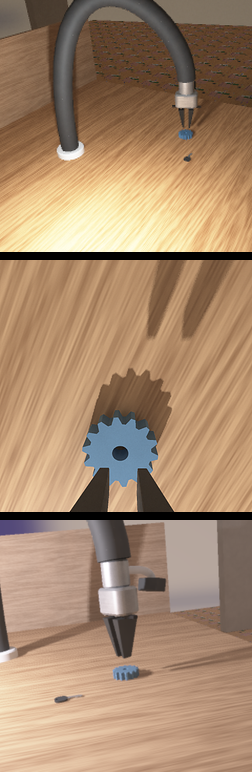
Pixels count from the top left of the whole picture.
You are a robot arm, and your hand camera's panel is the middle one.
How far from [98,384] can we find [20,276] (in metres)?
0.077

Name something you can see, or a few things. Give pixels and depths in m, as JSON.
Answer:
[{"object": "gear", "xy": [124, 436], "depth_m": 0.137}]

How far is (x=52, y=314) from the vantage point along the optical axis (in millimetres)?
135

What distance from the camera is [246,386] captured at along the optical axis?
144 millimetres

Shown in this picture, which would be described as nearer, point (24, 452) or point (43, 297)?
point (43, 297)

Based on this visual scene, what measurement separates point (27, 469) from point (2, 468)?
1.8cm

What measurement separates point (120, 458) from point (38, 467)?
0.060 metres

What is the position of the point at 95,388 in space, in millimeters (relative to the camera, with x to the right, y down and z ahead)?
(-20, 2, 145)

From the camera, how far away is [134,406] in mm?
147

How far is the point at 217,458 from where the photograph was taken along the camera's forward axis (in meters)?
0.155

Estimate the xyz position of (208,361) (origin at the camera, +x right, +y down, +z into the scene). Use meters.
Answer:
(0.051, -0.015, 0.141)

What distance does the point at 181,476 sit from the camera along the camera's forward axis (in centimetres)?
15.8

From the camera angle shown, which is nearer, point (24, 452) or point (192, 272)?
point (192, 272)

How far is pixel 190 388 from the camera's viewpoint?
0.474 feet

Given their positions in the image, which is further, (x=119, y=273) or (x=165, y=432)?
(x=165, y=432)

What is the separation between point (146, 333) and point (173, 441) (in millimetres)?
73

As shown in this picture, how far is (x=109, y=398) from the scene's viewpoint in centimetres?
14.6

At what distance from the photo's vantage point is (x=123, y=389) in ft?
0.475
